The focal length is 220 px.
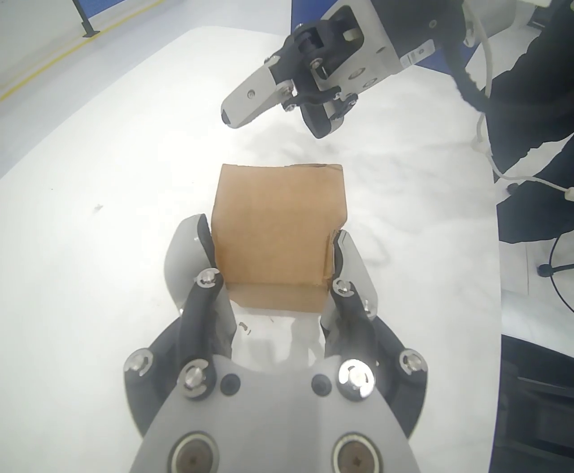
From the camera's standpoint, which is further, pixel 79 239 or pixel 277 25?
pixel 277 25

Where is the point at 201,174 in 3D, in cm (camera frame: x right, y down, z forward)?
(-9.3, -7.4, 25.5)

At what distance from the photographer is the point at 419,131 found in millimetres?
289

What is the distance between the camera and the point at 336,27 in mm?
120

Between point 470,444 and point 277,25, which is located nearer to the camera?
point 470,444

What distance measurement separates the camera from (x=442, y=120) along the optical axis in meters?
0.30

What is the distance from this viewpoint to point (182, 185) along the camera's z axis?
0.816 ft

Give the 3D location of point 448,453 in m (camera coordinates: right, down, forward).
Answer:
(0.122, 0.157, 0.135)

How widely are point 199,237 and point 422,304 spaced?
0.19 m

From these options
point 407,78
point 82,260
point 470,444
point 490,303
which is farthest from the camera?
point 407,78

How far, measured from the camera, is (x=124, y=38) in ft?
6.55

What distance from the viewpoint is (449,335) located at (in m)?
0.17

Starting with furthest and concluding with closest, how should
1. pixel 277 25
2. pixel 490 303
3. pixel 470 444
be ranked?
1. pixel 277 25
2. pixel 490 303
3. pixel 470 444

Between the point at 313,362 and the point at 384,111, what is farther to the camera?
the point at 384,111

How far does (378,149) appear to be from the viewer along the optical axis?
272 millimetres

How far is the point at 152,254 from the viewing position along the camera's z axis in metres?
0.21

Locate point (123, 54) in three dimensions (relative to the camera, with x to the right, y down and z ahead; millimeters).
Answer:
(-1443, -1688, 1836)

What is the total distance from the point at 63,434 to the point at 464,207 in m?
0.43

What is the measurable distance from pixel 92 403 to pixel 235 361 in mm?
118

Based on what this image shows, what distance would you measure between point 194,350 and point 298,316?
0.421 ft

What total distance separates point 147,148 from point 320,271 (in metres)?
0.29

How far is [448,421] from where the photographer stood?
0.476 feet
